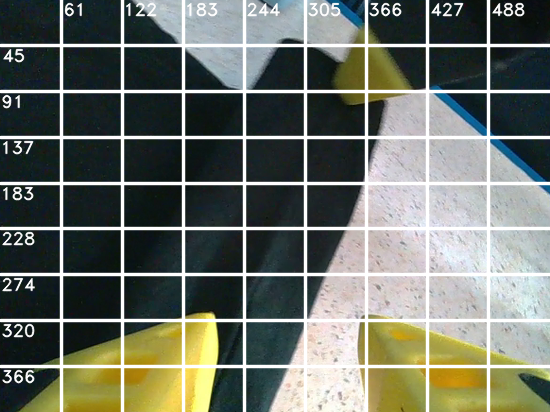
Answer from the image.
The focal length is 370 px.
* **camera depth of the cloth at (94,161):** 18cm
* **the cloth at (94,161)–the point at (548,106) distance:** 53cm
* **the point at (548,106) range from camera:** 46cm
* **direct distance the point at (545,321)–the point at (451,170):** 15cm
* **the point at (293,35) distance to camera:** 37cm
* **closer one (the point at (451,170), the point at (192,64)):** The point at (192,64)
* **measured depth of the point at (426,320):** 22cm
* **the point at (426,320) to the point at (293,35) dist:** 29cm
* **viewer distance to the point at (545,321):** 28cm
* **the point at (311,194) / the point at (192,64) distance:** 15cm
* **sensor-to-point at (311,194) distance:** 17cm
